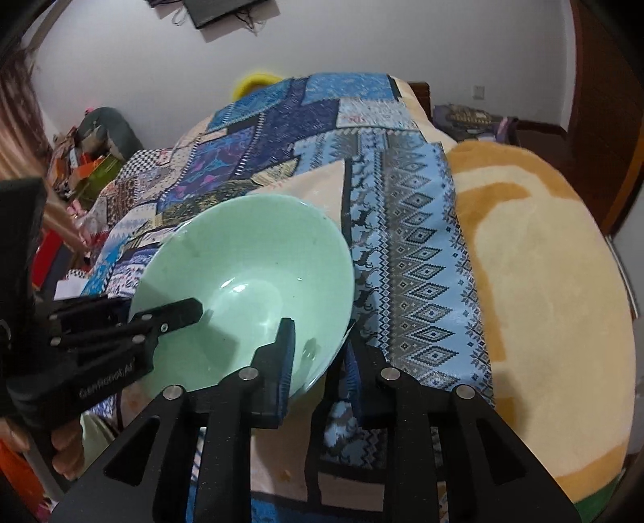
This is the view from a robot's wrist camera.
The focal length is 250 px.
The surface at (x=337, y=448) — depth in cm?
=> approx. 9.7 cm
Is the gap between the camera and the surface at (x=153, y=113) smaller than 49 cm? Answer yes or no.
=> no
dist the surface at (x=337, y=448) to the surface at (x=351, y=231) in cm?
=> approx. 14.1 cm
Which sits in front relative to the camera, the surface at (x=291, y=309) or the surface at (x=493, y=340)?
=> the surface at (x=493, y=340)
